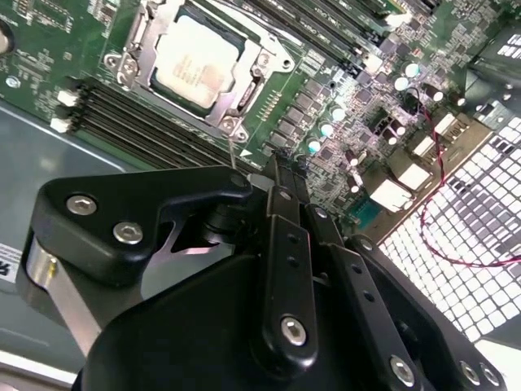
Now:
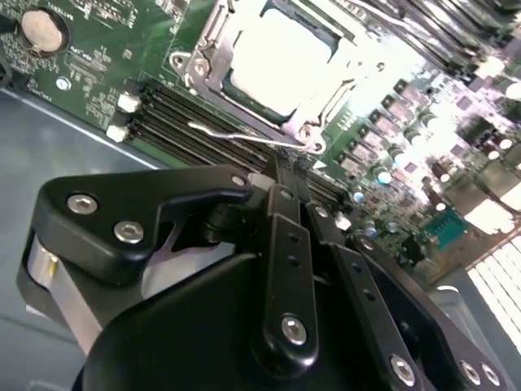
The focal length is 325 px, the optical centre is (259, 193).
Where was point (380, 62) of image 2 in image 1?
[286, 60]
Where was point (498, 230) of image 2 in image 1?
[401, 208]
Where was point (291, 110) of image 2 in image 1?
[211, 103]
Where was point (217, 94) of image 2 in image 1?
[147, 90]
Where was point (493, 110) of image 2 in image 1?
[390, 101]
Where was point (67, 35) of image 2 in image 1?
[12, 39]
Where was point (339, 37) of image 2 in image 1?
[245, 39]
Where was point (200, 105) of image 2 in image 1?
[135, 100]
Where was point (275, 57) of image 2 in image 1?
[192, 57]
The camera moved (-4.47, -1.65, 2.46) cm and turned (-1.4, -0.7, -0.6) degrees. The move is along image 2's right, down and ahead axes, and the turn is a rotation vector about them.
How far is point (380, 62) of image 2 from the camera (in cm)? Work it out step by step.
In image 1: (286, 60)
Lens distortion: small
Without the rotation = (286, 60) rotated by (1.4, 0.7, 0.6) degrees = (292, 51)
Shift in x = 292 - 380 = -88 px
Pixels from centre = 292 - 259 = 33 px
Depth = (focal length * move right - pixels from centre * move ahead) / shift = (325 * (-4.47) - 33 * 2.46) / (-88) = (-1452.75 - 81.18) / (-88) = -1533.93 / (-88) = 17.4 cm
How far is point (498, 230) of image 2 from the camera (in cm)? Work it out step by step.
In image 1: (401, 208)
Lens distortion: small
Without the rotation = (401, 208) rotated by (1.4, 0.7, 0.6) degrees = (406, 202)
Shift in x = 406 - 498 = -92 px
Pixels from centre = 406 - 259 = 147 px
Depth = (focal length * move right - pixels from centre * move ahead) / shift = (325 * (-4.47) - 147 * 2.46) / (-92) = (-1452.75 - 361.62) / (-92) = -1814.37 / (-92) = 19.7 cm
